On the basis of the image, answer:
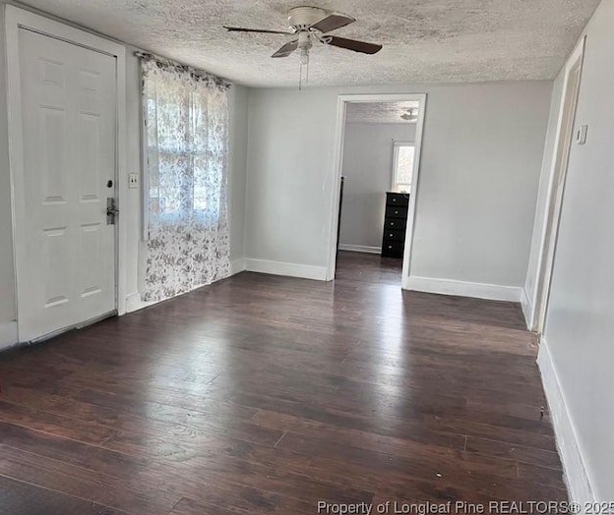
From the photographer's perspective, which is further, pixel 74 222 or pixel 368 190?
pixel 368 190

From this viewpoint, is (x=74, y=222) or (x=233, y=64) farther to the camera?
(x=233, y=64)

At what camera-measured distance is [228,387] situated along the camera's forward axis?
9.10ft

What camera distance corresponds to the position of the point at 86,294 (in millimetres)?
3713

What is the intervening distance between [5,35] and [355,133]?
5941 millimetres

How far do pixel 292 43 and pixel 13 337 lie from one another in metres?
2.65

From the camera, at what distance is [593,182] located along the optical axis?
2286 millimetres

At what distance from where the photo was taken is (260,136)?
19.2 feet

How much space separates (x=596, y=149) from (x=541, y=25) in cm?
112

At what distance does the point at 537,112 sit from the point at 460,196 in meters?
1.09

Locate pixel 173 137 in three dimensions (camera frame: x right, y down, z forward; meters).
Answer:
(-1.24, -1.12, 4.40)

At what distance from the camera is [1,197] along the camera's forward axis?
2.96 m

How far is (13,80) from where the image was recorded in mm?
2928

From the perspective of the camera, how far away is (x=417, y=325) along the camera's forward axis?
4120 millimetres

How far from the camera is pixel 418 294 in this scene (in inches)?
207

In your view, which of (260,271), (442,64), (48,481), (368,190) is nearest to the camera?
(48,481)

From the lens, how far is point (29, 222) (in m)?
3.15

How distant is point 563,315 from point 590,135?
3.21 feet

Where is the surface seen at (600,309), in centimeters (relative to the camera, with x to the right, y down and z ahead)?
(115, 20, 186)

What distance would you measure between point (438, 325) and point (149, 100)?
316 centimetres

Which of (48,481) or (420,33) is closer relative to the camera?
(48,481)

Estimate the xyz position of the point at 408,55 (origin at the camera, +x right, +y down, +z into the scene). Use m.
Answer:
(0.82, -1.63, 3.82)

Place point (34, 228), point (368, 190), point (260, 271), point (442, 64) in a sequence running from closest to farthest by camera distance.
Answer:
point (34, 228)
point (442, 64)
point (260, 271)
point (368, 190)
